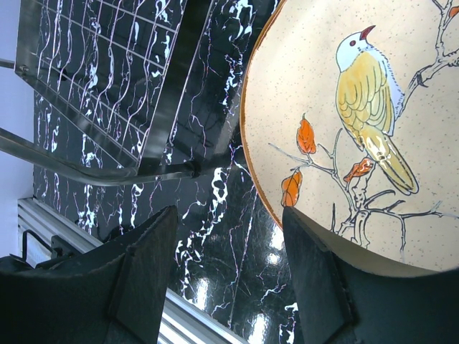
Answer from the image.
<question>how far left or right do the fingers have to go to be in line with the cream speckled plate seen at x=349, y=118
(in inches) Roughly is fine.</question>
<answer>3 in to the right.</answer>
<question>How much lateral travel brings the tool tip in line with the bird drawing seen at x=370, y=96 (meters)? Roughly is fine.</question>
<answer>0.09 m to the right, more or less.</answer>
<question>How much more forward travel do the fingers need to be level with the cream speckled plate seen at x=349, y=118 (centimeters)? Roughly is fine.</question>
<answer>6 cm ahead.</answer>
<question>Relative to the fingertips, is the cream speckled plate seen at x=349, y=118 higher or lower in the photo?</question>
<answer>The cream speckled plate seen at x=349, y=118 is higher in the photo.</answer>
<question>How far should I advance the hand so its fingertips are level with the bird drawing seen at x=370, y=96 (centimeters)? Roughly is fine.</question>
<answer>6 cm more.</answer>
